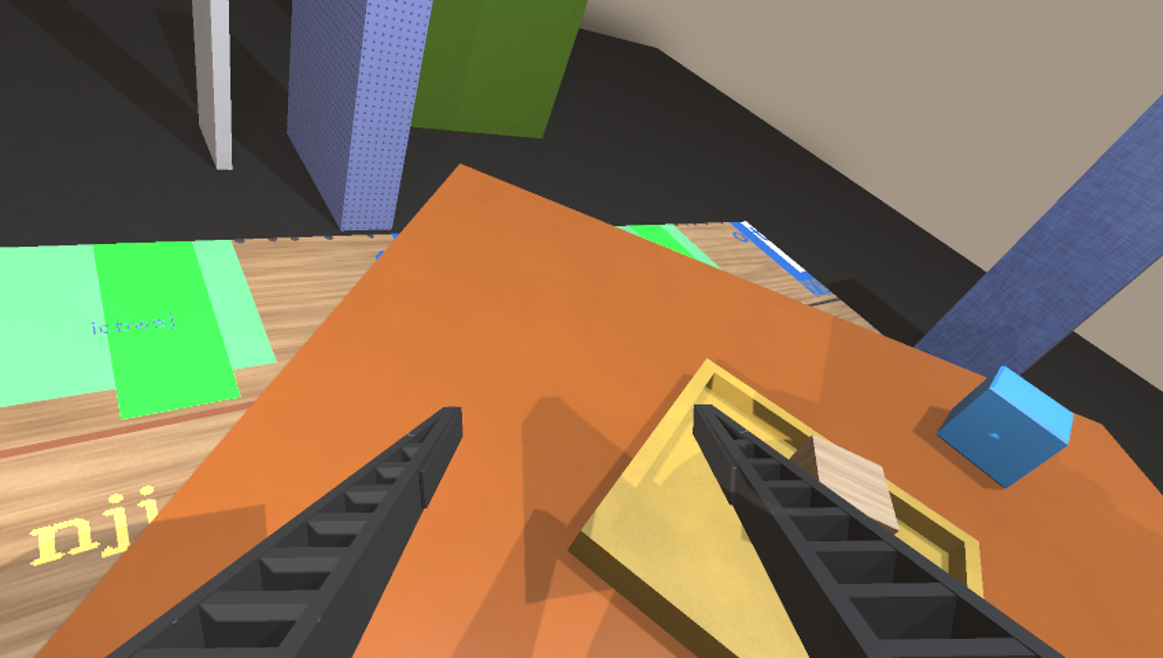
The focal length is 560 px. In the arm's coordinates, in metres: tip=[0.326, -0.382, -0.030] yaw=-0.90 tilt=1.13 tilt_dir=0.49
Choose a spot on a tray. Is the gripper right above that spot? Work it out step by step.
Tray: at (713, 538)
Spot straight below the gripper: (534, 499)
Offset right in the picture ≈ 0.064 m
Offset up in the picture ≈ -0.003 m
Picture right, in the arm's axes = (cos(yaw), sin(yaw)) = (cos(-0.90), sin(-0.90)) = (0.622, -0.783)
Picture up, in the arm's axes = (-sin(yaw), cos(yaw)) = (0.783, 0.622)
Move = offset right × picture right + offset up × picture up = 0.064 × (0.622, -0.783) + (-0.003) × (0.783, 0.622) = (0.037, -0.052) m
Target = tip + move = (0.326, -0.382) + (0.037, -0.052) = (0.363, -0.434) m
Length of the move = √(0.037² + (-0.052)²) = 0.064 m
Lined up (within 0.02 m)? 0.064 ≥ 0.02, so no
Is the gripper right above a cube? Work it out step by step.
Cube: at (1007, 427)
Spot straight below the gripper: (534, 499)
Offset right in the picture ≈ 0.237 m
Offset up in the picture ≈ 0.078 m
Picture right, in the arm's axes = (cos(yaw), sin(yaw)) = (cos(-0.90), sin(-0.90)) = (0.622, -0.783)
Picture up, in the arm's axes = (-sin(yaw), cos(yaw)) = (0.783, 0.622)
Move = offset right × picture right + offset up × picture up = 0.237 × (0.622, -0.783) + 0.078 × (0.783, 0.622) = (0.208, -0.137) m
Target = tip + move = (0.326, -0.382) + (0.208, -0.137) = (0.534, -0.519) m
Length of the move = √(0.208² + (-0.137)²) = 0.249 m
Lined up (within 0.02 m)? 0.249 ≥ 0.02, so no
